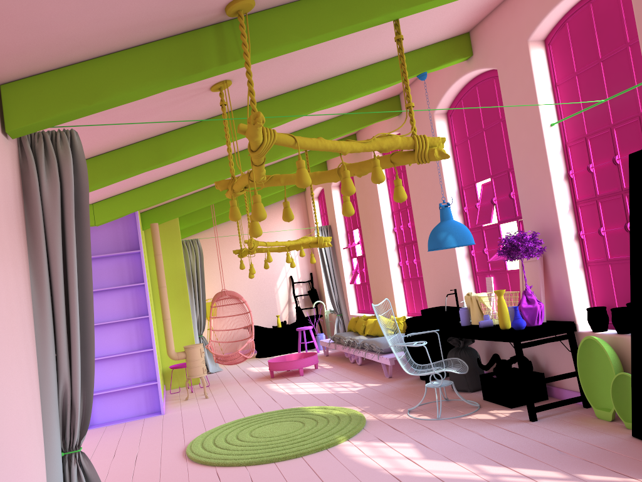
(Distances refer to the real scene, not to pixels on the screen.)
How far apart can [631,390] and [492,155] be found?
3.12 meters

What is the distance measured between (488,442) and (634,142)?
2.81 metres

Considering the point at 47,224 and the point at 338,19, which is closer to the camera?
the point at 47,224

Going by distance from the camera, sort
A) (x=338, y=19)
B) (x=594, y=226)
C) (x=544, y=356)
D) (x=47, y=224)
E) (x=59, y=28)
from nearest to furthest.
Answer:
(x=59, y=28) < (x=47, y=224) < (x=338, y=19) < (x=594, y=226) < (x=544, y=356)

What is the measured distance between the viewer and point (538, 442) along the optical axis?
14.8 feet

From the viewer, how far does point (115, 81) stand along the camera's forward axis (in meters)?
3.36

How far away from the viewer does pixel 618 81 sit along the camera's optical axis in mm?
4770

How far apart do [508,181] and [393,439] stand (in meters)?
3.19

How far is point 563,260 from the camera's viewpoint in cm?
539

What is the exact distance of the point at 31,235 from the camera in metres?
3.45

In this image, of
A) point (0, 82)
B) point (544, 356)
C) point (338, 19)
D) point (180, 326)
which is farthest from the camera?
point (180, 326)

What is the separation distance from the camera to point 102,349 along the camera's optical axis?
7906 millimetres

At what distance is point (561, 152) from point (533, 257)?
109 cm

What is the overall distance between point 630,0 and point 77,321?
4.86 metres

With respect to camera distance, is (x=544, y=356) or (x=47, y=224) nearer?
(x=47, y=224)

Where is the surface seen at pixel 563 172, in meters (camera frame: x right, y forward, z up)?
(2.38, 5.46, 0.73)

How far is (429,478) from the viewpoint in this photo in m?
4.10

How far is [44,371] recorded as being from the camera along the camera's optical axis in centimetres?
330

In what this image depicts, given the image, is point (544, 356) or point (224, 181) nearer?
point (224, 181)

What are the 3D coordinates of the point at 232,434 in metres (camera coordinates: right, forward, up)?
(-0.95, 5.98, -2.01)

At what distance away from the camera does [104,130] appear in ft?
15.2

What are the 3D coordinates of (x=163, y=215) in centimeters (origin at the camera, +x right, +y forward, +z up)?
(-261, 926, 53)

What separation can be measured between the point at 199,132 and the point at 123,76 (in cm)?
212
